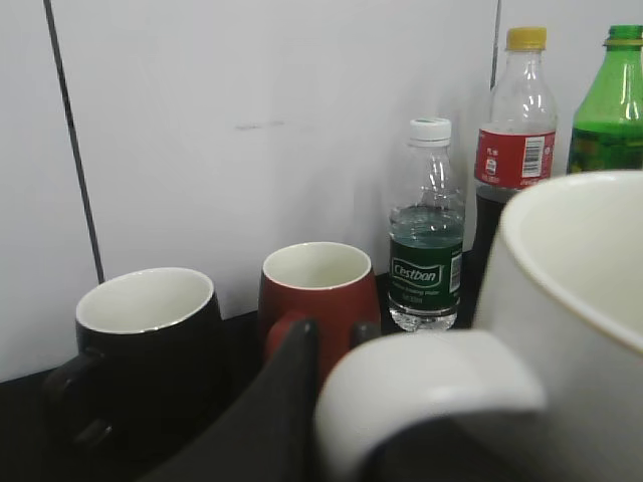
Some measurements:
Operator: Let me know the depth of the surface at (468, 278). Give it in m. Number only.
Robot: 0.432
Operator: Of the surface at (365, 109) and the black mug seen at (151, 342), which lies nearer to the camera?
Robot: black mug seen at (151, 342)
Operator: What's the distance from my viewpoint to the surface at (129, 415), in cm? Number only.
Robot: 26.0
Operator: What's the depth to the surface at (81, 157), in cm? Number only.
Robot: 32.1
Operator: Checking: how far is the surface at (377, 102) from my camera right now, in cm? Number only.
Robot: 40.6
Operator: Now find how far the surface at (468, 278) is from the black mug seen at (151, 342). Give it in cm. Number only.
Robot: 28.1
